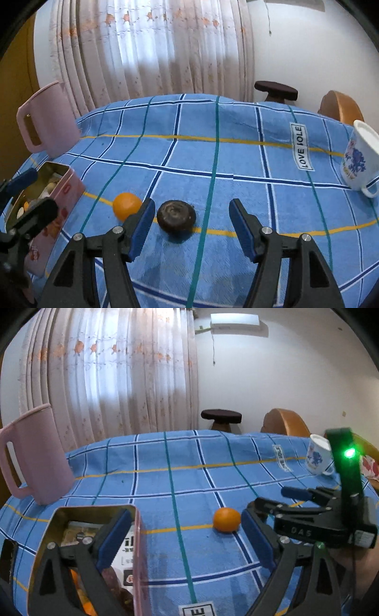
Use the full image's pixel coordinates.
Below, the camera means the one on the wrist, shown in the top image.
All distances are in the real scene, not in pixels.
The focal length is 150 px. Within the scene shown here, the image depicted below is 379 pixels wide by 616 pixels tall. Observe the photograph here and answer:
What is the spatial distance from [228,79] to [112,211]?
1.929 meters

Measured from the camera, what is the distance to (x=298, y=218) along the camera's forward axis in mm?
127

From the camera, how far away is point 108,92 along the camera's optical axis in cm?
81.8

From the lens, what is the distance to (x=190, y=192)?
0.178 metres

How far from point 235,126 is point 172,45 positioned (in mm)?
1234

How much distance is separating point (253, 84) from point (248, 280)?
245.7cm

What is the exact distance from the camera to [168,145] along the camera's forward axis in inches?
10.14

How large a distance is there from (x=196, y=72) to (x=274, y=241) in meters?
1.458

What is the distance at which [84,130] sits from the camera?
14.69 inches

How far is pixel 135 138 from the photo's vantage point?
290 mm

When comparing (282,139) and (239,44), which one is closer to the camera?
(282,139)

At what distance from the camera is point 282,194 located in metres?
0.156

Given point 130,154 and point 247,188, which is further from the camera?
point 130,154

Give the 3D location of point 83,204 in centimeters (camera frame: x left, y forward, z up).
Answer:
(16.6, 17.1, -6.4)

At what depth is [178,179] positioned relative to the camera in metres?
0.197

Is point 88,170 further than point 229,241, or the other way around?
point 88,170

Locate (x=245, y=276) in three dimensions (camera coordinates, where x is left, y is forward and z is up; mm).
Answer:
(-49, 95, -102)
